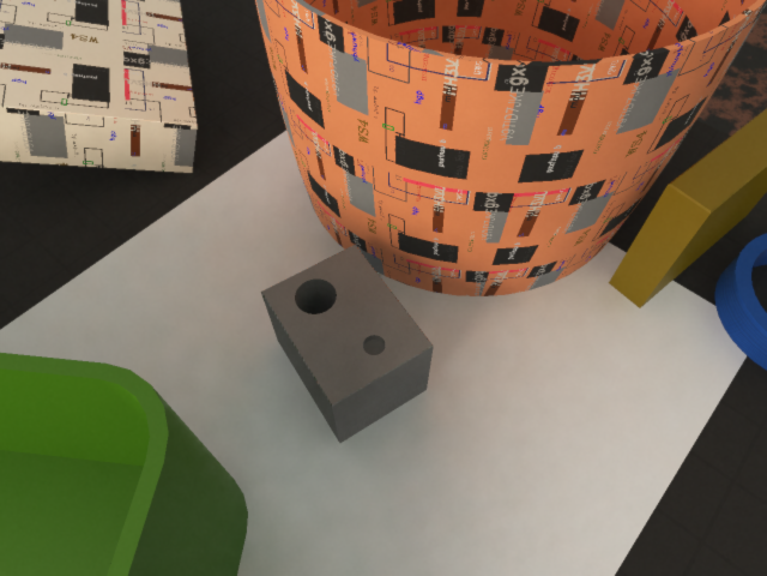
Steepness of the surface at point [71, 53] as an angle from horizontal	20 deg
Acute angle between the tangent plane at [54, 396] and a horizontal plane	90 deg
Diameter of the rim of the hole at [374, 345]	1.1 centimeters
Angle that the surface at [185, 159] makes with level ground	90 deg
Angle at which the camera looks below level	57 deg
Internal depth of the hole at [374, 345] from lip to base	0.5 centimeters
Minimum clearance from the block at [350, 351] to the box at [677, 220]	13.5 centimeters
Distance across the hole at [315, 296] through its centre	2.1 centimeters
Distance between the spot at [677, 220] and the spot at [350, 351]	17.5 centimeters
